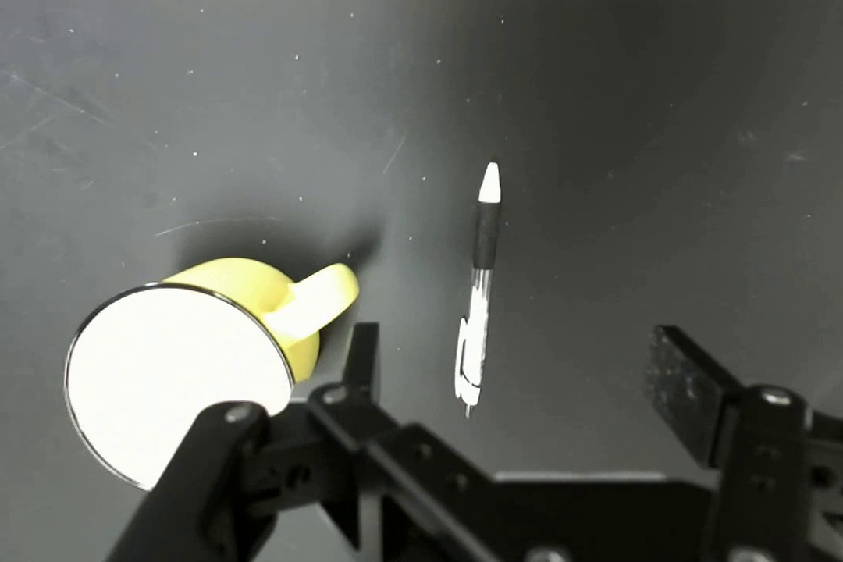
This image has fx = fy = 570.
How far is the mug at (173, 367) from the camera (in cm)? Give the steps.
True span ≈ 13.1 cm
Edges: (76, 426), (345, 265)
Span in the image = √((345 − 76)² + (426 − 265)²) = 313 px
Distance = focal length × true span ÷ span in the image = 570 × 13.1 ÷ 313 = 23.9 cm
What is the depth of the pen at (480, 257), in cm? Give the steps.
True span ≈ 13.6 cm
Edges: (465, 405), (491, 162)
Span in the image = √((491 − 465)² + (405 − 162)²) = 244 px
Distance = focal length × true span ÷ span in the image = 570 × 13.6 ÷ 244 = 31.8 cm
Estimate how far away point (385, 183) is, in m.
0.297
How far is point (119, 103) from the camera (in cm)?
29.1
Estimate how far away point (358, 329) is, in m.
0.153
